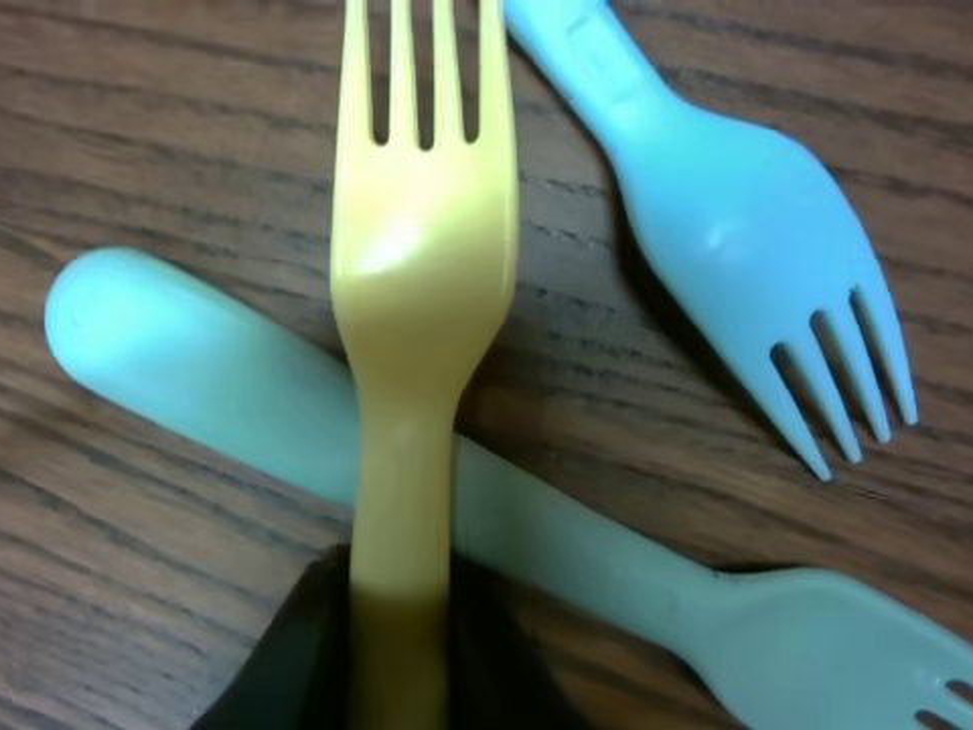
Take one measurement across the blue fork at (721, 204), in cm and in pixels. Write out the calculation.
Physical span ~ 2.5 cm
Edge pixels: (645, 256), (805, 149)
Span in pixels = sqrt((805 - 645)**2 + (256 - 149)**2) = 192 px
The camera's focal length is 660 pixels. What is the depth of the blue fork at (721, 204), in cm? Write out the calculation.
Depth = focal length * physical span / span in pixels = 660 * 2.5 / 192 = 8.6 cm
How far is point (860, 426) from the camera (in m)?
0.096
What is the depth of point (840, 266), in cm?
8.5
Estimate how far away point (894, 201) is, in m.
0.095
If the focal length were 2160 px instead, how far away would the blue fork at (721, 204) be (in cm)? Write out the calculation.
Depth = focal length * physical span / span in pixels = 2160 * 2.5 / 192 = 28.1 cm
